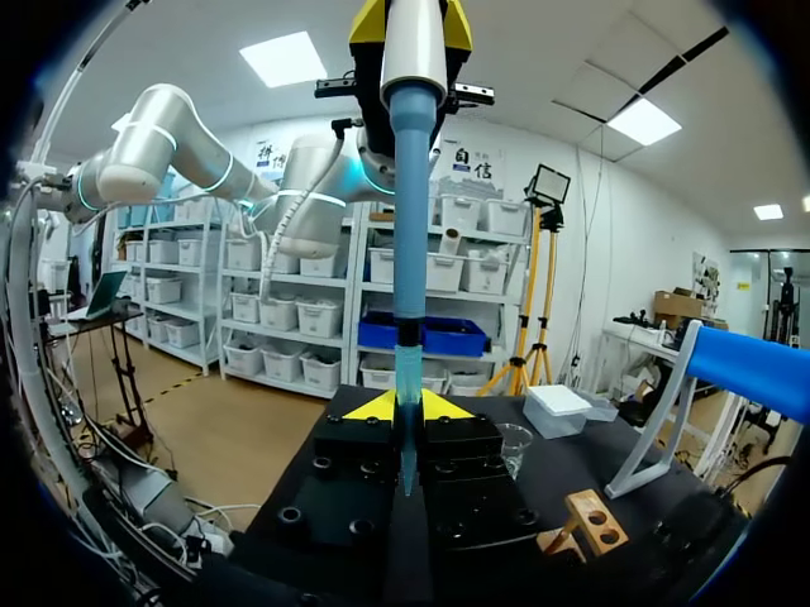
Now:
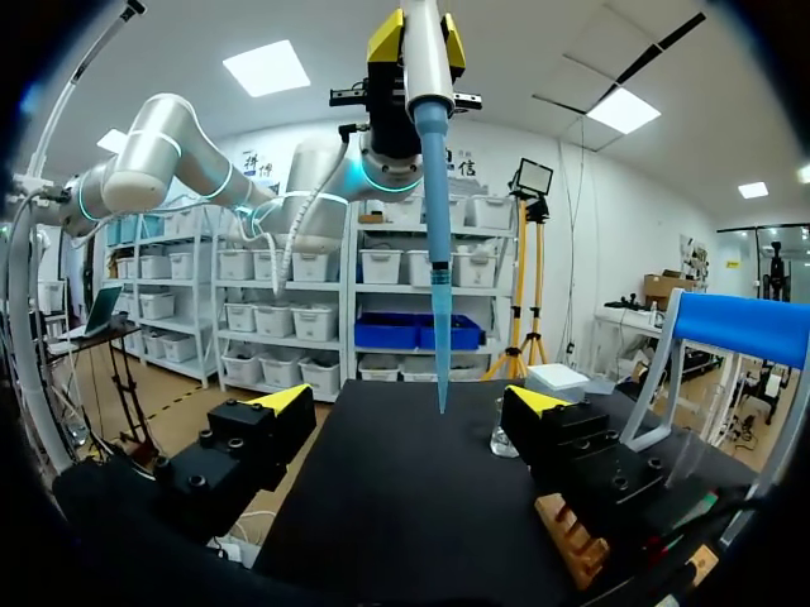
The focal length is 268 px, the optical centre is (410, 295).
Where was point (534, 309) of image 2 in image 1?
[542, 319]
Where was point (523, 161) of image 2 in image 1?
[540, 167]
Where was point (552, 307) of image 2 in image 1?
[560, 319]
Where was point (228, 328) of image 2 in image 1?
[232, 317]
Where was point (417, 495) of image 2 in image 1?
[395, 519]
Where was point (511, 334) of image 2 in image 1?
[517, 343]
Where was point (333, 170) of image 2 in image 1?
[327, 168]
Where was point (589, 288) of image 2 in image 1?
[599, 302]
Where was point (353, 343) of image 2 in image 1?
[356, 341]
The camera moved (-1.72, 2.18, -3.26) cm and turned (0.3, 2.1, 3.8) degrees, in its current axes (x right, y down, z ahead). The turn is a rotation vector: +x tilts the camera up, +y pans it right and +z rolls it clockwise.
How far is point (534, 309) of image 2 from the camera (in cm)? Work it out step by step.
Same point in image 1: (542, 319)
Lens distortion: too large to triangulate
Depth by eye ≈ 187.4 cm
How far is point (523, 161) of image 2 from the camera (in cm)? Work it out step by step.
Same point in image 1: (540, 167)
Lens distortion: too large to triangulate
Depth by eye ≈ 144.0 cm
